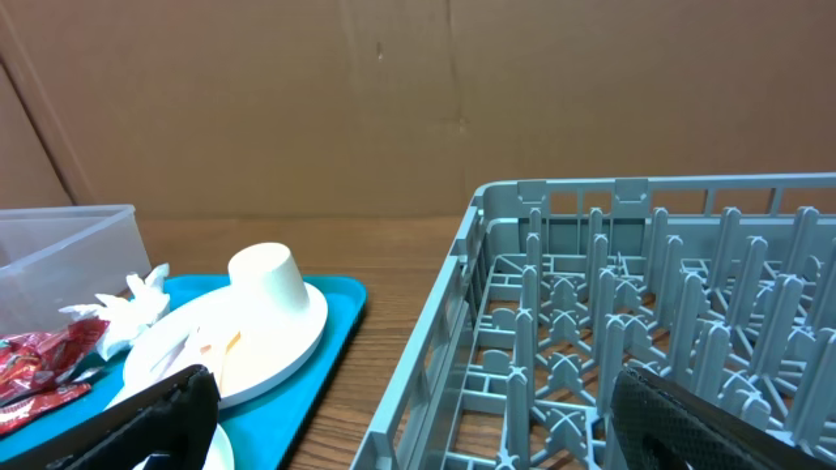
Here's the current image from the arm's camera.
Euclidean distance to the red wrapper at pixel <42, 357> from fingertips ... 443 millimeters.
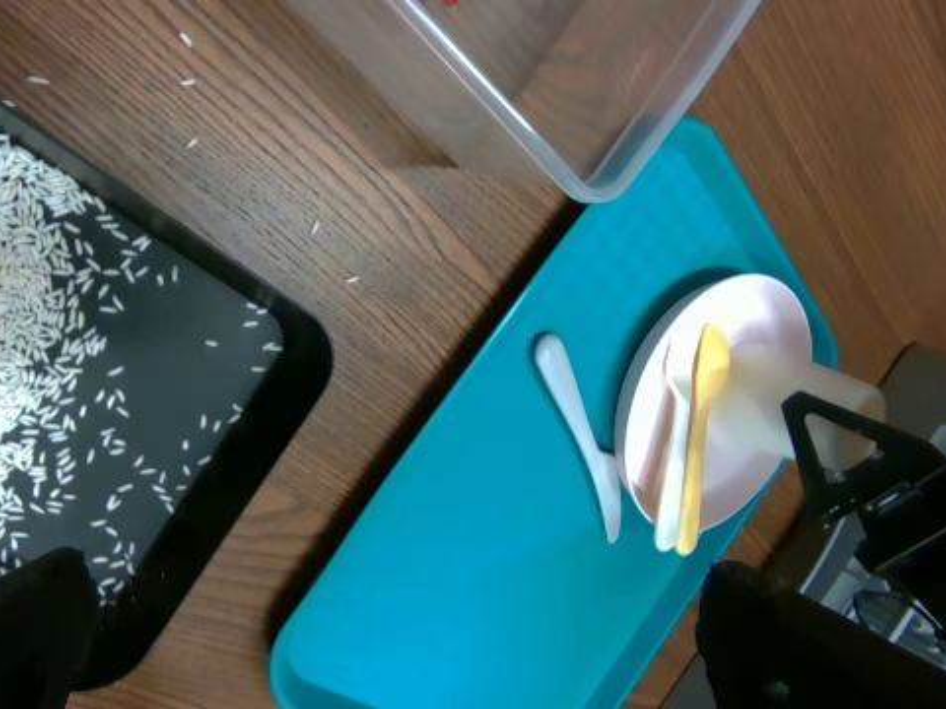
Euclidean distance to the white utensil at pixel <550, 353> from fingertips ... 290 millimeters.
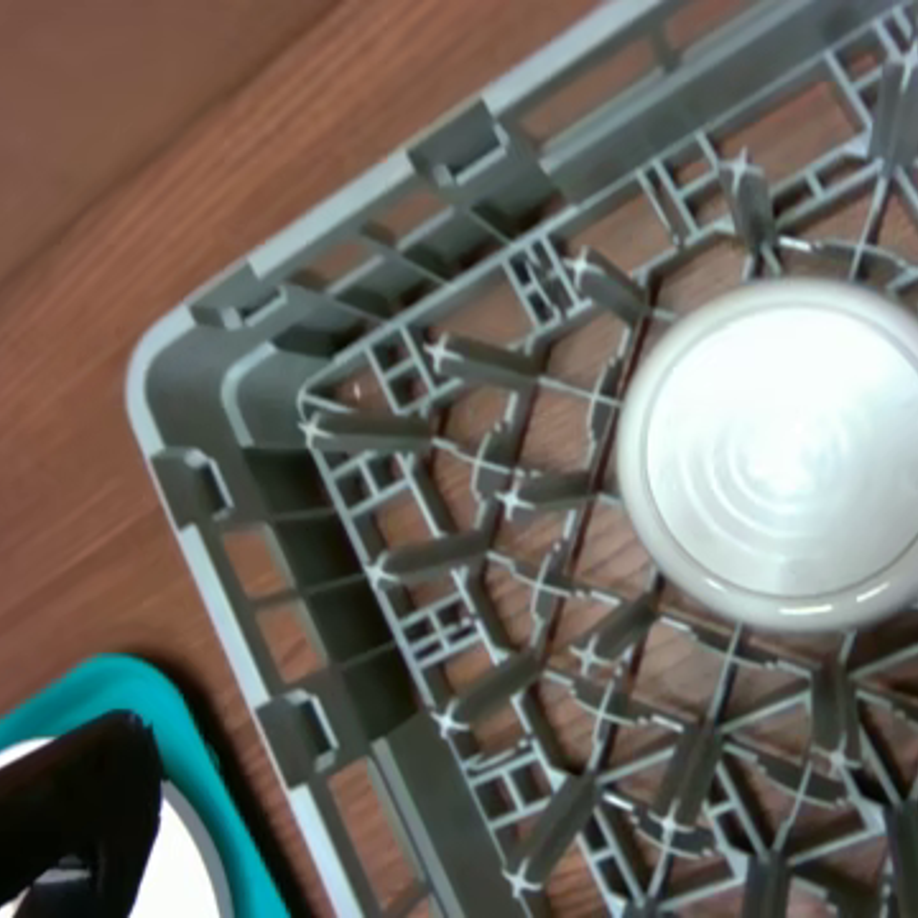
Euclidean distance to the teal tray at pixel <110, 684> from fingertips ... 393 millimeters.
